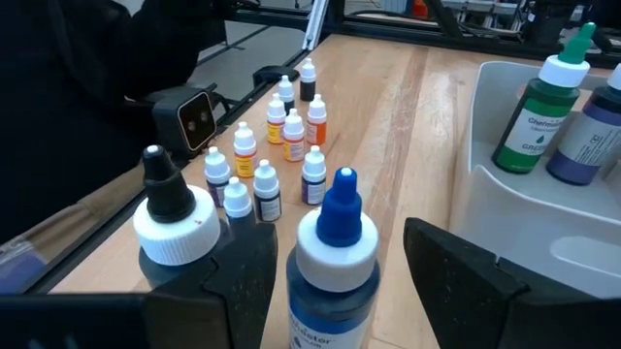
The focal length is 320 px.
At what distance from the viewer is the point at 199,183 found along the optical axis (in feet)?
0.86

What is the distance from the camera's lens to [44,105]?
0.45 metres

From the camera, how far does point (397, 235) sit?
0.741 feet

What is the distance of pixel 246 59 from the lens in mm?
2728

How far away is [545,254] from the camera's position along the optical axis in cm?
14.8

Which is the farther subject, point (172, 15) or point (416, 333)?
point (172, 15)

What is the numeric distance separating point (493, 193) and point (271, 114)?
0.663ft

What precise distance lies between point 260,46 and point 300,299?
3196 millimetres

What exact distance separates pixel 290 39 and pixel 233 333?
11.093 feet

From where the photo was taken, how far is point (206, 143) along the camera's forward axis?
29.8 centimetres

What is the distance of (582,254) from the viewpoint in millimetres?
141

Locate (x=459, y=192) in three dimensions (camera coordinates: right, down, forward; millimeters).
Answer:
(100, 11, 213)

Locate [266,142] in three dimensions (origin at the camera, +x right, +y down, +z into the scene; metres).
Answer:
(-0.045, -0.034, 0.313)

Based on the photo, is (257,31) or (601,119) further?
(257,31)

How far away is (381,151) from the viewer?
30.5 centimetres

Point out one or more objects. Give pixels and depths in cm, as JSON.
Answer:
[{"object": "blue-capped food coloring bottle", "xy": [335, 243], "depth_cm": 9.7}, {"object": "black-capped bottle", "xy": [173, 215], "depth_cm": 10.3}]

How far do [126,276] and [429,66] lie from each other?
1.564ft

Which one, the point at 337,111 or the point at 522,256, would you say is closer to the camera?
the point at 522,256
